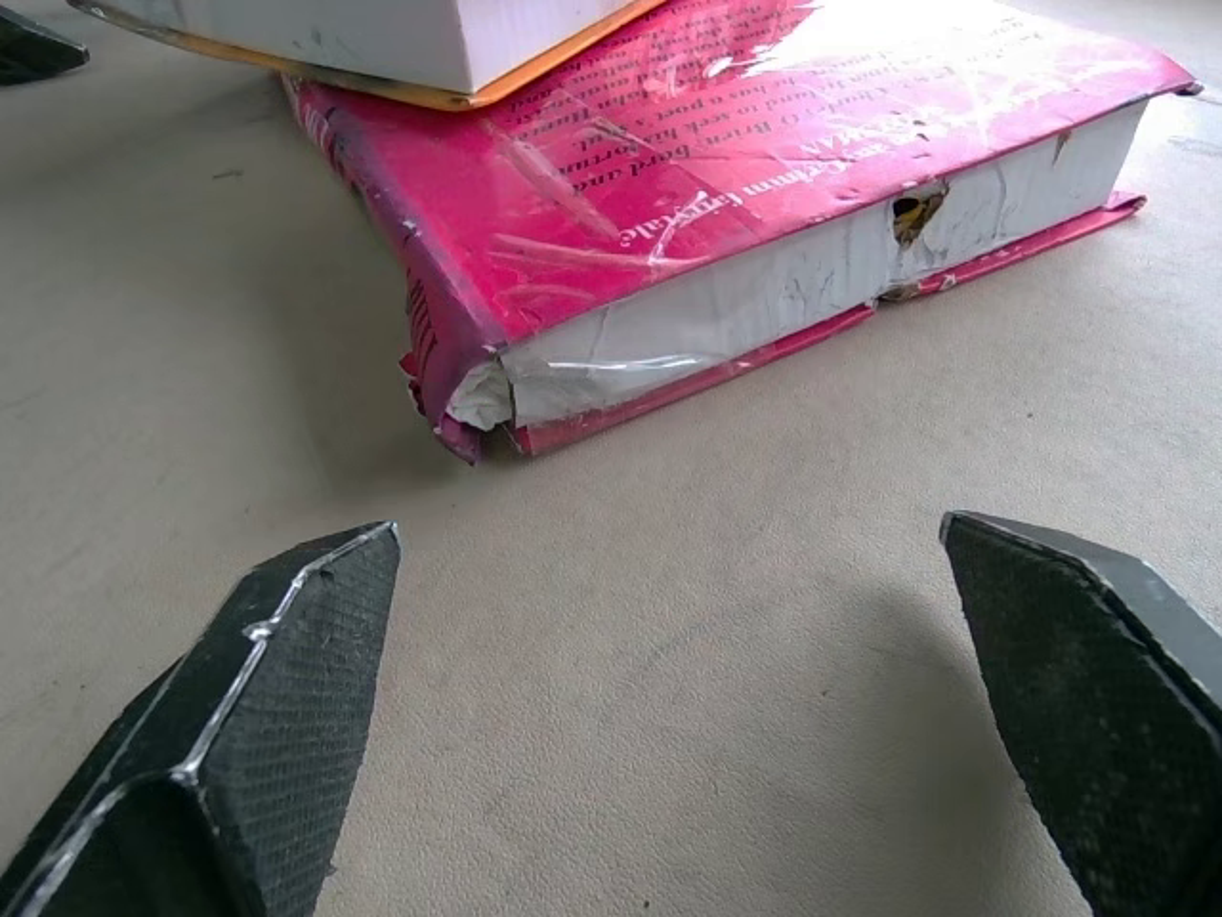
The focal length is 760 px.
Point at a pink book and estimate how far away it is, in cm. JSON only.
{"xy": [764, 230], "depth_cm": 12.3}
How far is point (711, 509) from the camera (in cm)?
12.2
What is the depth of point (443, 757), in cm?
9.7
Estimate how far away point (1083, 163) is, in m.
0.146
